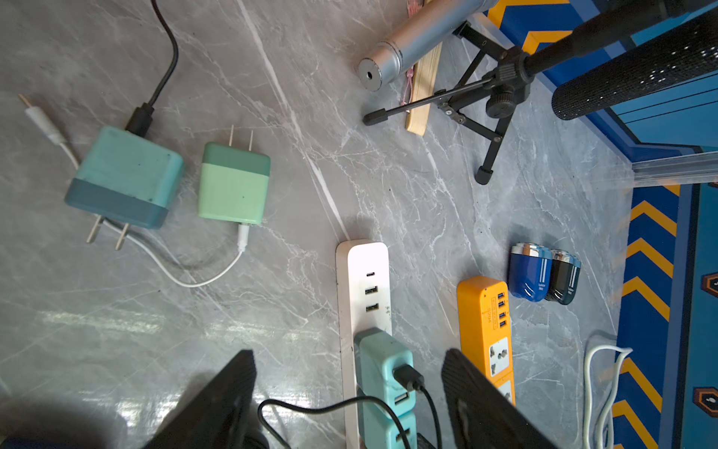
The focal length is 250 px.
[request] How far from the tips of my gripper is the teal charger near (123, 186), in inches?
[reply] That's about 6.0 in.
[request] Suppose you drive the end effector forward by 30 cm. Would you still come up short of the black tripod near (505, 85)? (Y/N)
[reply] N
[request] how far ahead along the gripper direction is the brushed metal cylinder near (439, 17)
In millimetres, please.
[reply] 219 mm ahead.
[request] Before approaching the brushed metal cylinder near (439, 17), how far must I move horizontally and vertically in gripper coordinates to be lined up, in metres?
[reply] Move 0.081 m right and 0.139 m up.
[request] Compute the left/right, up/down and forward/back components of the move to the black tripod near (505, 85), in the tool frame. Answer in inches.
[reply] It's 4.9 in right, 3.5 in up and 6.5 in forward in the gripper's frame.
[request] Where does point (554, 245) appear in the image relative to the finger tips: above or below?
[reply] Point (554, 245) appears above the finger tips in the image.
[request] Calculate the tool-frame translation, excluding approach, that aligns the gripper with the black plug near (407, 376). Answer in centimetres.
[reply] Aligning the claw with the black plug near (407, 376) in the tool frame takes 3.6 cm right and 6.8 cm down.
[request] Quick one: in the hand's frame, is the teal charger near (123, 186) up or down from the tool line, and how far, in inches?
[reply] It's 1.6 in up in the gripper's frame.
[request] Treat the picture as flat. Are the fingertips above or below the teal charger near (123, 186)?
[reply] The fingertips appear below the teal charger near (123, 186) in the picture.
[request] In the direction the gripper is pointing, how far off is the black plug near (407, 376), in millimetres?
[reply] Something like 39 mm.
